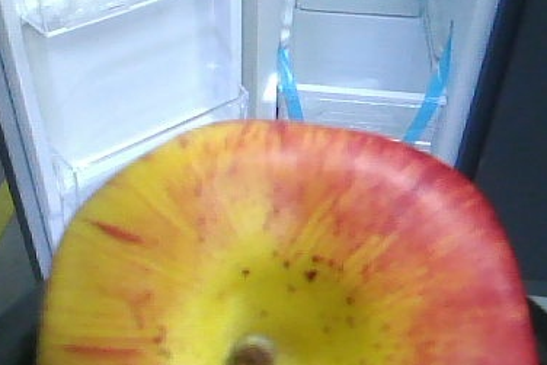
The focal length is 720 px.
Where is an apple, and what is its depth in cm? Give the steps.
Pixel: (287, 326)
Edge pixels: (42, 317), (528, 317)
Size in the image = 528 - 42 = 486 px
True size ≈ 6.1 cm
Distance = focal length × true size / size in the image = 720 × 6.1 / 486 = 9.0 cm
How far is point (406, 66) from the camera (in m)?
1.489
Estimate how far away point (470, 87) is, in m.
1.199
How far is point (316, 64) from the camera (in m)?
1.486
